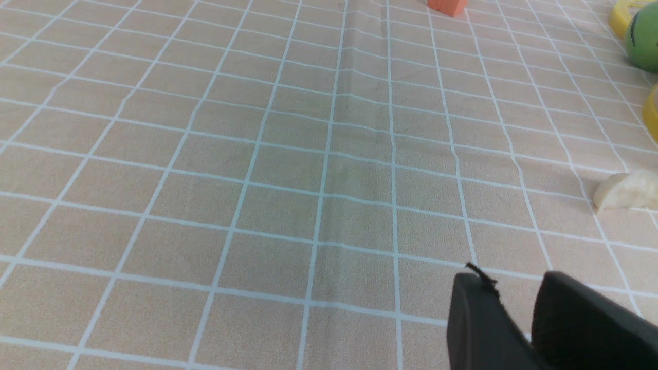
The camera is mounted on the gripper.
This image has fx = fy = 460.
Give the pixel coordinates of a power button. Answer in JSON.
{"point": null}
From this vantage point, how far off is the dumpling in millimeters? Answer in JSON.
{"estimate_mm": 350}
